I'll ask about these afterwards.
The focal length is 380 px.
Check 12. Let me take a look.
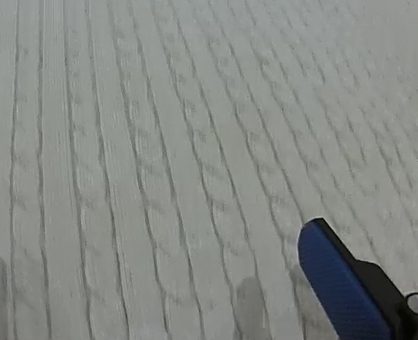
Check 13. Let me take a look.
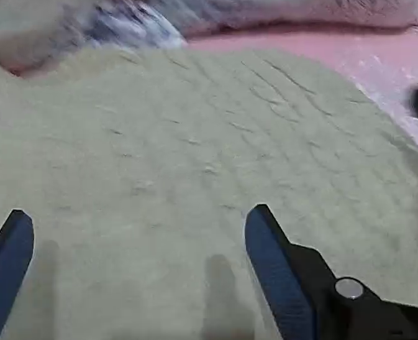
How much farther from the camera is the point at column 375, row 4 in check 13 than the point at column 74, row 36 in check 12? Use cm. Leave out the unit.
16
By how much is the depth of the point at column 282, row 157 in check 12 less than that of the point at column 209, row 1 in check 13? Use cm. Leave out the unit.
11
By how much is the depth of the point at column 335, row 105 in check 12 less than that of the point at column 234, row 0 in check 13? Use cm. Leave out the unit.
8
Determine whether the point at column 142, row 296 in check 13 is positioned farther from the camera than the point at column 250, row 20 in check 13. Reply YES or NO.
NO
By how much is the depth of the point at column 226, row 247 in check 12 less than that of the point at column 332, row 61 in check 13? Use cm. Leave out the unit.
17
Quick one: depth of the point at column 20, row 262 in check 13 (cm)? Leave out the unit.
10
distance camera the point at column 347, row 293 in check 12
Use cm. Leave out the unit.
9
